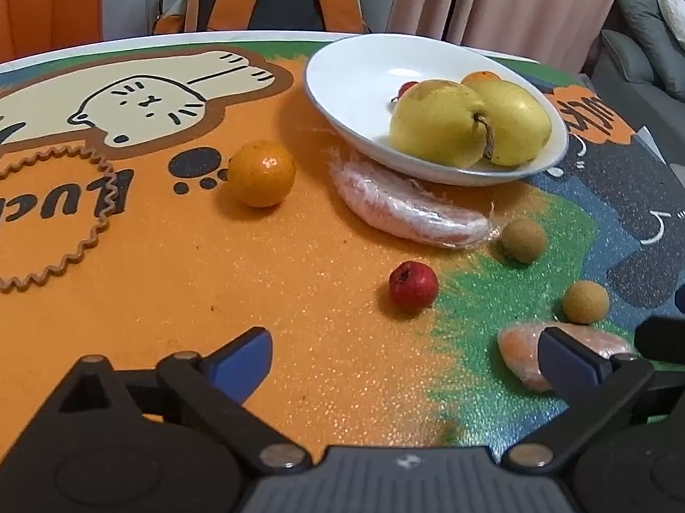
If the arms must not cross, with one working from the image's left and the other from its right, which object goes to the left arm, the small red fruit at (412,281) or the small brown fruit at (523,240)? the small red fruit
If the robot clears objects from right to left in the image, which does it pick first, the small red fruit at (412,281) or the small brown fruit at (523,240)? the small brown fruit
